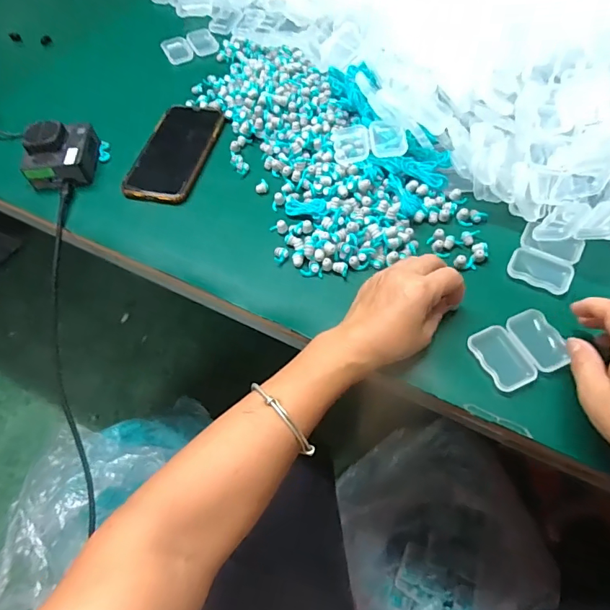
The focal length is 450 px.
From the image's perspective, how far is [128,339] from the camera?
4.108ft

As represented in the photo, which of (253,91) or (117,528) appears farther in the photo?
(253,91)

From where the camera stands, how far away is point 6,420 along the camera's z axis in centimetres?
111.8

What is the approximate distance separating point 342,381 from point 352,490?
0.54 metres

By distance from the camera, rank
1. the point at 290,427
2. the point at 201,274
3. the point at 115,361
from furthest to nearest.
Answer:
the point at 115,361 → the point at 201,274 → the point at 290,427

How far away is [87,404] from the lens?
114.7 cm

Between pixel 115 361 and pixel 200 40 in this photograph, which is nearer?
pixel 200 40

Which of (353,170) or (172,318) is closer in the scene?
(353,170)

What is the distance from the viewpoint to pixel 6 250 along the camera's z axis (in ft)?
4.41

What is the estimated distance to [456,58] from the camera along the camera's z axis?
527 millimetres

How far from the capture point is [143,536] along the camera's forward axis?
26.0cm

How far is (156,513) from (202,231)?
0.987 ft

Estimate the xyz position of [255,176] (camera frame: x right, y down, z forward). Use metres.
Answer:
(-0.057, -0.149, 0.525)

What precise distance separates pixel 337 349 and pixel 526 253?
22.8cm

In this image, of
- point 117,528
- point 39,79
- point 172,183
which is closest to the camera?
point 117,528

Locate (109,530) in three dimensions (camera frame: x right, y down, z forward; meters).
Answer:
(-0.115, 0.132, 0.266)

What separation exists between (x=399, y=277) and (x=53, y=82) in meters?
0.96

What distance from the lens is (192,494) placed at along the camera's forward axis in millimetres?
278

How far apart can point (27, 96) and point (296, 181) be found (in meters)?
0.81

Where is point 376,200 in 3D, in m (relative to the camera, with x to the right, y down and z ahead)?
(0.073, -0.108, 0.465)

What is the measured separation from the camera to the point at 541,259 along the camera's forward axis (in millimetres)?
440

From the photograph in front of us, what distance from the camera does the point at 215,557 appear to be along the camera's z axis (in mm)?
288

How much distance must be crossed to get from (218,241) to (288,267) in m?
0.08
